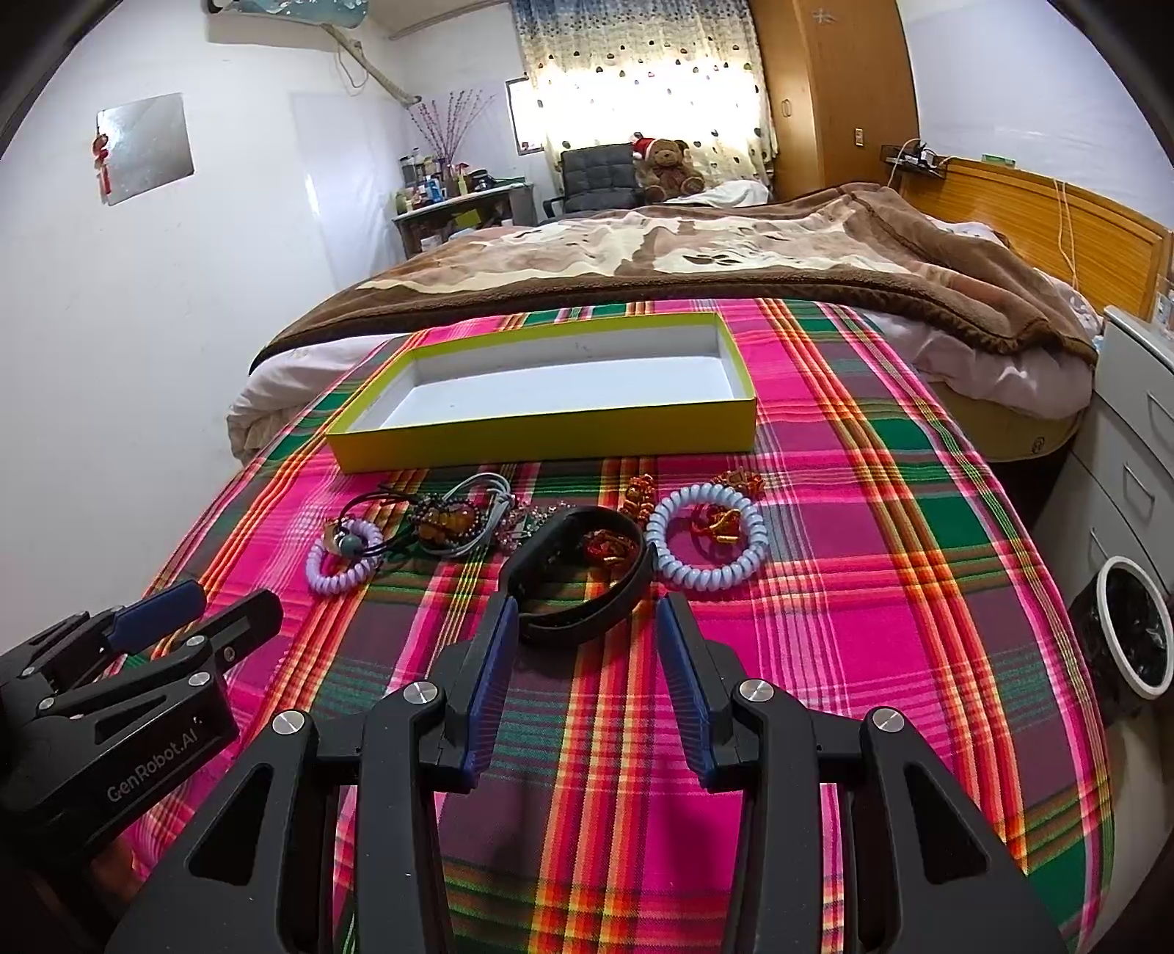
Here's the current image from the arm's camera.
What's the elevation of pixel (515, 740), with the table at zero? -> ~0 cm
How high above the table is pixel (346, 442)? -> ~3 cm
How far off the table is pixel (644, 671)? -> ~0 cm
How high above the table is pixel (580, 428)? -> ~2 cm
